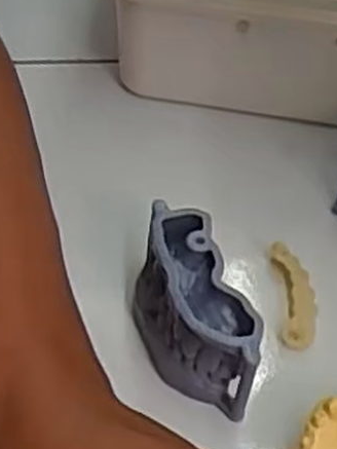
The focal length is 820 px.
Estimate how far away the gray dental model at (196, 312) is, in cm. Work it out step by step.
Edge pixels: (199, 210), (199, 402)
Physical span ≈ 7.4 cm
Span in pixels = 402 − 210 = 192 px
Depth = focal length × physical span / span in pixels = 820 × 7.4 / 192 = 31.6 cm
